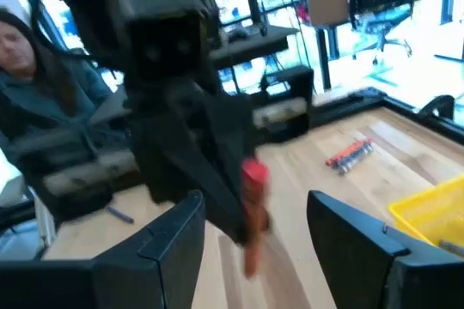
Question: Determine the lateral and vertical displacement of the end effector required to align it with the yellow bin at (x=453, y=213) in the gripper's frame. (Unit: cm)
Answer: 24.1 centimetres to the right and 11.9 centimetres down.

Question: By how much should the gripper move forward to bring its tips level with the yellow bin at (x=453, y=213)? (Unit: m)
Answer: 0.178 metres.

